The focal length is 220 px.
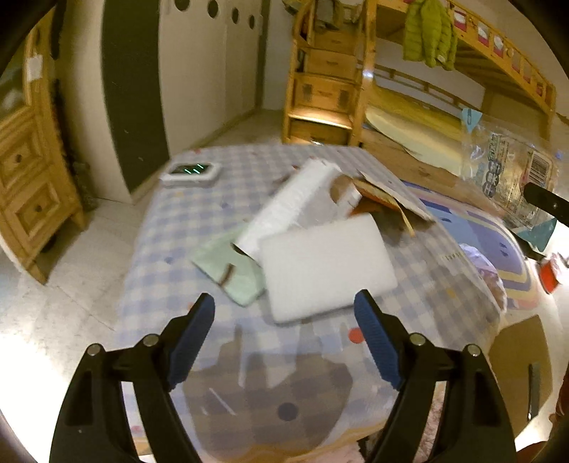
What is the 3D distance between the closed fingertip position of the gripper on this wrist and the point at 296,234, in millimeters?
66

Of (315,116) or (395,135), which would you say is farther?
(315,116)

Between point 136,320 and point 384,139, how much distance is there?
4.715 ft

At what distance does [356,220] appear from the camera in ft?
0.587

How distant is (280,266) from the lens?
17.2cm

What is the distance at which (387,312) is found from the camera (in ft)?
0.602

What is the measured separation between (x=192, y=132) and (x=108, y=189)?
0.682 meters

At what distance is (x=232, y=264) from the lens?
0.664 feet

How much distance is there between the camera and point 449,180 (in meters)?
1.167

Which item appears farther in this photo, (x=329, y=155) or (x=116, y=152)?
(x=116, y=152)

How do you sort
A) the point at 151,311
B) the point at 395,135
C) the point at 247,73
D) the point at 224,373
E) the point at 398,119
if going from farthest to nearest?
the point at 247,73 > the point at 398,119 > the point at 395,135 > the point at 151,311 > the point at 224,373

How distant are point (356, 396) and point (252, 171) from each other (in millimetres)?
341

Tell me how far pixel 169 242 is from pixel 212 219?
0.199 ft

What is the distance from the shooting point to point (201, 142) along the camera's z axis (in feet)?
4.675

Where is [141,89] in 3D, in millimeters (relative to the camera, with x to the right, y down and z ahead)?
(-680, -724, 694)

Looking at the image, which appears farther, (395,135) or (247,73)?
(247,73)

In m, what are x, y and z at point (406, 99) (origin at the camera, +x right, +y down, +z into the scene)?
(1.411, -1.611, 1.814)

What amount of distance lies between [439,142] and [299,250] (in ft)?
4.909

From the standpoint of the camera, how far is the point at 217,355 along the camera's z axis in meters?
0.148

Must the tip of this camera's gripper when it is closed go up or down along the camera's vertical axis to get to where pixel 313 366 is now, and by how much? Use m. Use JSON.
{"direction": "down", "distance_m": 0.062}

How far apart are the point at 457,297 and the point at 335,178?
8.08 inches

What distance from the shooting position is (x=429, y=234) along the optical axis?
0.273m

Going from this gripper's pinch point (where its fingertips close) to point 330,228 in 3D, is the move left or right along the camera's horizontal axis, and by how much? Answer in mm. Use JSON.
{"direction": "right", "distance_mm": 40}

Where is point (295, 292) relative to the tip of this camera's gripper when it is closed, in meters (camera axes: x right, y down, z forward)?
(0.010, 0.005, 0.036)

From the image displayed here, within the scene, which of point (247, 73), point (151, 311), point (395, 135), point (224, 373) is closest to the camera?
point (224, 373)

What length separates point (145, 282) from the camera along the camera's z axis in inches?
7.42

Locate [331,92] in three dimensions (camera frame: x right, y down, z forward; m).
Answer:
(0.360, -1.088, 1.315)
